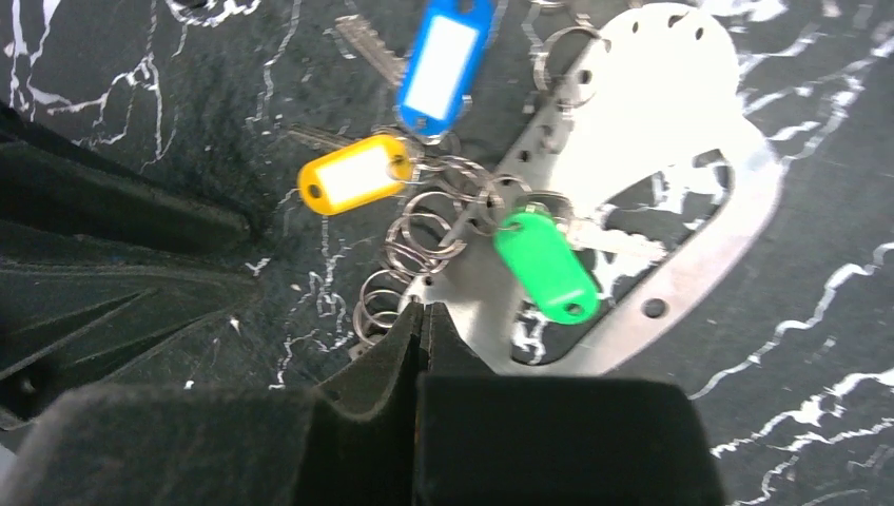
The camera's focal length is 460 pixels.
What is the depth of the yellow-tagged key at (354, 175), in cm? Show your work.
True size ≈ 2.2 cm
Edge pixels: (344, 148), (366, 204)
Size in pixels = sqrt((366 - 344)^2 + (204 - 148)^2) = 60 px
Distance from the camera = focal length * true size / size in pixels = 460 * 2.2 / 60 = 16.9 cm
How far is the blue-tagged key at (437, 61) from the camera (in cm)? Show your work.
True size ≈ 2.1 cm
Edge pixels: (414, 53), (474, 74)
Size in pixels = sqrt((474 - 414)^2 + (74 - 53)^2) = 64 px
Distance from the camera = focal length * true size / size in pixels = 460 * 2.1 / 64 = 15.1 cm
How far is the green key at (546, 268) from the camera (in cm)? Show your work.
True size ≈ 2.1 cm
Edge pixels: (522, 285), (571, 251)
Size in pixels = sqrt((571 - 522)^2 + (285 - 251)^2) = 60 px
Distance from the camera = focal length * true size / size in pixels = 460 * 2.1 / 60 = 16.1 cm
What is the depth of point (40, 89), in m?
0.198
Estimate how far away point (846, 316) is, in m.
0.148
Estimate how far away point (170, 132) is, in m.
0.189
